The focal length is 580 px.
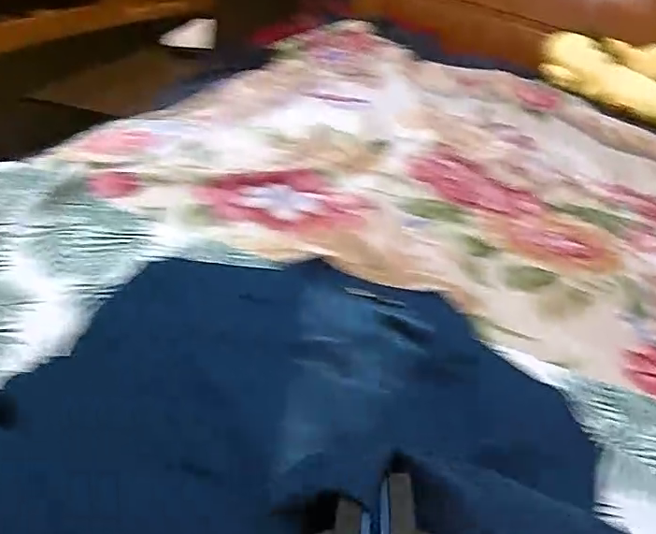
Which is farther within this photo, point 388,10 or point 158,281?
point 388,10

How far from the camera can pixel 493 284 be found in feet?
2.07

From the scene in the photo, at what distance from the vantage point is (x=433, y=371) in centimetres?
46.8

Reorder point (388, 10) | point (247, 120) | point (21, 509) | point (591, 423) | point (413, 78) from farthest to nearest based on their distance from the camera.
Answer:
1. point (388, 10)
2. point (413, 78)
3. point (247, 120)
4. point (591, 423)
5. point (21, 509)

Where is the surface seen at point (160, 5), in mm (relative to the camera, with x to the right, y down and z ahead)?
(-488, -766, 1501)

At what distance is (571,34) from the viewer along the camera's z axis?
138.4 cm

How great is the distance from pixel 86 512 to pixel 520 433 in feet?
1.01

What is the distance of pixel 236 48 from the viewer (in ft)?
4.23

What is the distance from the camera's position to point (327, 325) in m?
0.51

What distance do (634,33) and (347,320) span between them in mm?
1420

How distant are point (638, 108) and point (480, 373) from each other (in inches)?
46.98

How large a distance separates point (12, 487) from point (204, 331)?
20.2 cm

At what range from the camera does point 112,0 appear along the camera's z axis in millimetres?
1343

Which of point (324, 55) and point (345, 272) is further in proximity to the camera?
point (324, 55)

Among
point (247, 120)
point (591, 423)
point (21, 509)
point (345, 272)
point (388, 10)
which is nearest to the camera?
point (21, 509)

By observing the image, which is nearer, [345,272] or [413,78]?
[345,272]

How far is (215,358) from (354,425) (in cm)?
11.7

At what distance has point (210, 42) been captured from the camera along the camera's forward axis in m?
1.26

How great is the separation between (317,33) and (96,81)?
578 mm

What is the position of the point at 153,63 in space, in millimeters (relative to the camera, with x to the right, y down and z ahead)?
(-480, -569, 1472)

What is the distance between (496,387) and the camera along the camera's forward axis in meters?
0.44

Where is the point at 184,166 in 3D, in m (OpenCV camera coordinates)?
(-0.199, -0.142, 0.780)

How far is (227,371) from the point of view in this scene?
42.5 cm
